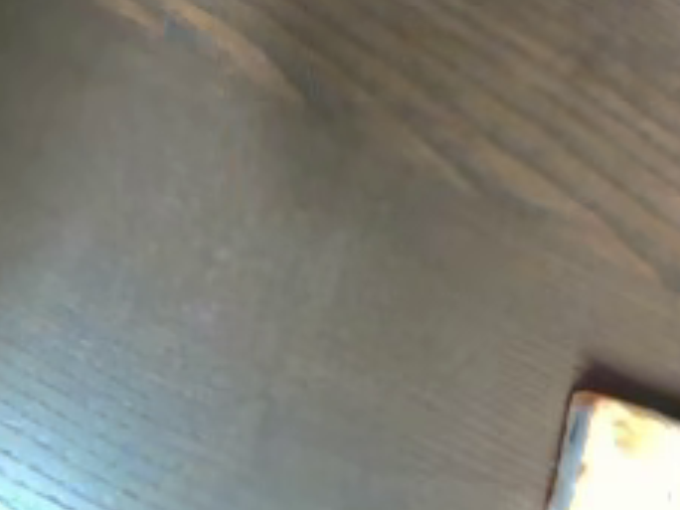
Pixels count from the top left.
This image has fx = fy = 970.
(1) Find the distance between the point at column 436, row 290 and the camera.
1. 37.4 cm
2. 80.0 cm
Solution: 1.
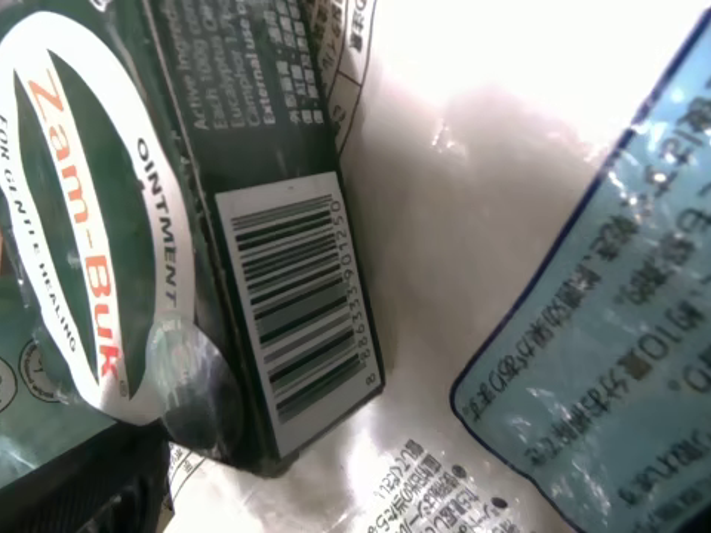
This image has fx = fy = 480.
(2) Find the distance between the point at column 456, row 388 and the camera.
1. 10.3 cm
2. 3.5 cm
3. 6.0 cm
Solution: 3.
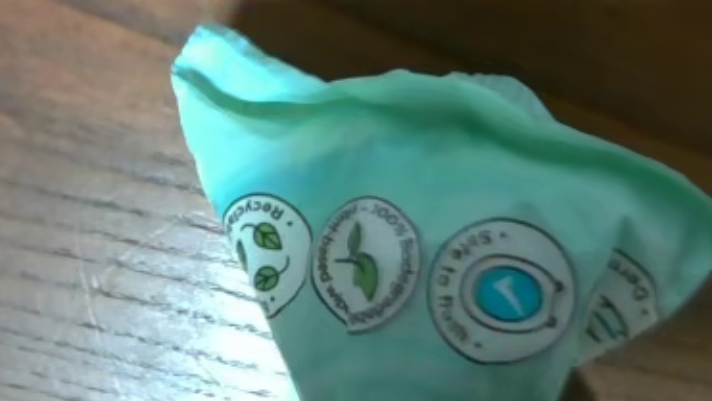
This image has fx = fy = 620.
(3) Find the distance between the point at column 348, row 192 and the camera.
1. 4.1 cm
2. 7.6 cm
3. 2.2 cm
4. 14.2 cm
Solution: 2.
